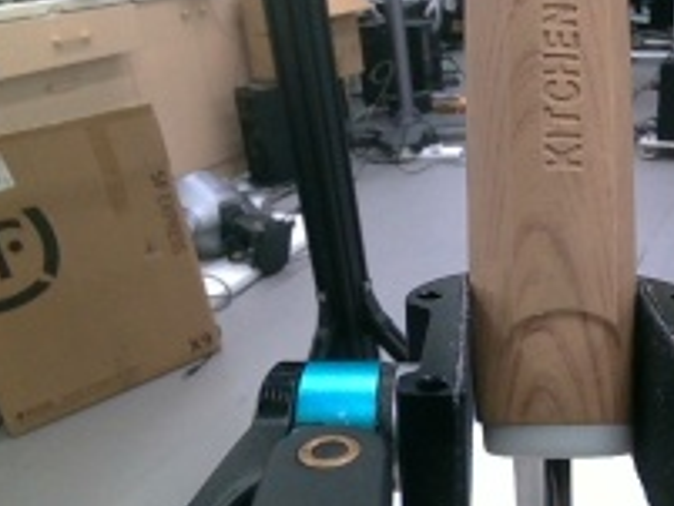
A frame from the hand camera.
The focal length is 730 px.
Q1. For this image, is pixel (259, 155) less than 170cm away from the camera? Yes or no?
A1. no

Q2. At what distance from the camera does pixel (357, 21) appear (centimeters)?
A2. Depth: 329.4cm.

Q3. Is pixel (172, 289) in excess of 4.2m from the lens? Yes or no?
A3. no

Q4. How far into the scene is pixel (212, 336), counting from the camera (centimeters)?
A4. Around 197.4cm.

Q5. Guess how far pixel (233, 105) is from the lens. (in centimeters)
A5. Roughly 316.7cm.

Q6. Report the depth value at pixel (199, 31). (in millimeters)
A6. About 3013mm.

